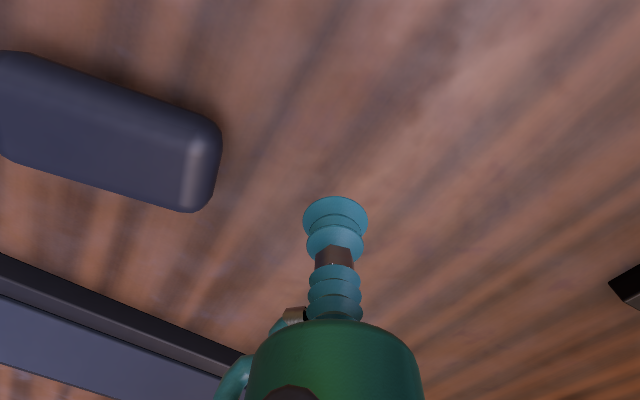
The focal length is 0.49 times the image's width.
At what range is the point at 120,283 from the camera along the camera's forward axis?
262 mm

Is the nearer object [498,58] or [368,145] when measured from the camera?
[498,58]

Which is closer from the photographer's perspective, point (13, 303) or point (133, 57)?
point (133, 57)

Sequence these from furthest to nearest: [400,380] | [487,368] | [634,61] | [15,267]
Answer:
[487,368], [15,267], [634,61], [400,380]

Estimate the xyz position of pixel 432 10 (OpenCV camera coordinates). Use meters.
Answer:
(0.049, -0.082, 0.142)

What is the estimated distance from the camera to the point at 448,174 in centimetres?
19.0

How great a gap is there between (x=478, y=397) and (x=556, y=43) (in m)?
0.35

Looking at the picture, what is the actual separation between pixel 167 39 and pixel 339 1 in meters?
0.08

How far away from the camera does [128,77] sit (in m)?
0.16

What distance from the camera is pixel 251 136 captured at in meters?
0.18

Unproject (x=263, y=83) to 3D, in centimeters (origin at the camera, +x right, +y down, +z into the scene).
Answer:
(-2.8, -5.8, 16.3)

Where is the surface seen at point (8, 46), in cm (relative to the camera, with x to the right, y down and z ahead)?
(-15.1, -7.4, 15.8)

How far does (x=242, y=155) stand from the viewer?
0.19 metres

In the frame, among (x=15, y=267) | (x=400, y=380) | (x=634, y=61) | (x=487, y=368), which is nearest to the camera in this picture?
(x=400, y=380)

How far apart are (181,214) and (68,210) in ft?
0.25

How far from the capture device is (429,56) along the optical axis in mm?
153

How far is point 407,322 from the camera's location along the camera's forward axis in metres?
0.28

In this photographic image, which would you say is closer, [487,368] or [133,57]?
[133,57]

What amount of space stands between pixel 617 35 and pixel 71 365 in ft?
1.48

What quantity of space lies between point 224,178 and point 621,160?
22.5 centimetres

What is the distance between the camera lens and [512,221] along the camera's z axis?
0.683 feet

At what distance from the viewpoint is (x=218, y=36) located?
0.15 meters

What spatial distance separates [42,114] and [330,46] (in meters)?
0.13
